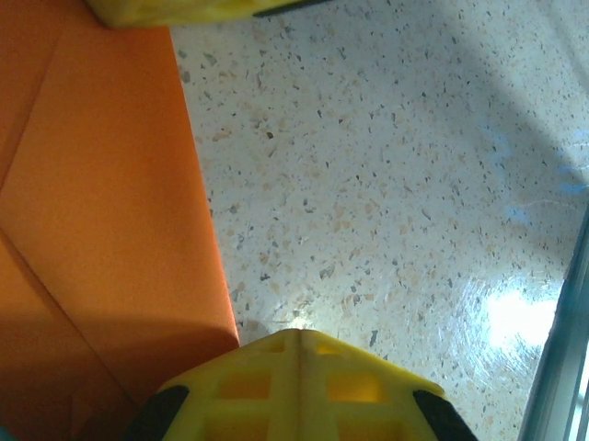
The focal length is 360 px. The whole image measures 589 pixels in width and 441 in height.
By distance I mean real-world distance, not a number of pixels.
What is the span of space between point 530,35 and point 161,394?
291mm

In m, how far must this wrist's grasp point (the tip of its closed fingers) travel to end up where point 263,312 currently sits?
0.014

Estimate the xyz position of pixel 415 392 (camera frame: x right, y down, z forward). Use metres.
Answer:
(0.021, 0.030, 0.062)

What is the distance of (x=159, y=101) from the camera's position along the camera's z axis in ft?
0.283

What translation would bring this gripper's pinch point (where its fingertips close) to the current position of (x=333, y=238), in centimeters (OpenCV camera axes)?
(1.1, -2.8, 2.0)

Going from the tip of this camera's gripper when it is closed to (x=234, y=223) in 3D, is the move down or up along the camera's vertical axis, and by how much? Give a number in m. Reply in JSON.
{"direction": "up", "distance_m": 0.033}

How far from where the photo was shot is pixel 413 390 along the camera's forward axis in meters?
0.063

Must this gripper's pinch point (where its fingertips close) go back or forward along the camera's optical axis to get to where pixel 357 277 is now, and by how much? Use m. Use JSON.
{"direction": "forward", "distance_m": 0.023}

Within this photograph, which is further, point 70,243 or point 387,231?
point 387,231

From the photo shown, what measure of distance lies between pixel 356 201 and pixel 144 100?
0.232 ft

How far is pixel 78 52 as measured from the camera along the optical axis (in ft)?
0.252

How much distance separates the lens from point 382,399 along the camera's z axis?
64 millimetres

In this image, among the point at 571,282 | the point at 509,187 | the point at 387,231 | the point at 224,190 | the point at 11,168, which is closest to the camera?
the point at 11,168

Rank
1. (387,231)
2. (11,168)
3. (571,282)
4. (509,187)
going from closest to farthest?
(11,168)
(387,231)
(509,187)
(571,282)

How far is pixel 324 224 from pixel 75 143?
69mm

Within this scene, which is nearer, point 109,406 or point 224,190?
point 109,406

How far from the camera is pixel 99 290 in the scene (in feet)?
0.241

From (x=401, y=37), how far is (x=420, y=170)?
57 millimetres

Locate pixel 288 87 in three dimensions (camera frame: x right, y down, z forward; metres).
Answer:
(-0.002, -0.041, 0.111)

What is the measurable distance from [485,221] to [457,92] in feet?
0.207

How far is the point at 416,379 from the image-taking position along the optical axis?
0.219 ft

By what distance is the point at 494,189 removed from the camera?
0.177 metres

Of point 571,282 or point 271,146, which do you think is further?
point 571,282

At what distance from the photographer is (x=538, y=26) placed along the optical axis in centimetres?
24.5

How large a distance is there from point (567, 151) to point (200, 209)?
266 millimetres

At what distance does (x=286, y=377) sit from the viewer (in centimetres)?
6.8

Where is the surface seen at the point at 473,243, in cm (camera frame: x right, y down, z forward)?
(8.0, 1.1, 15.9)
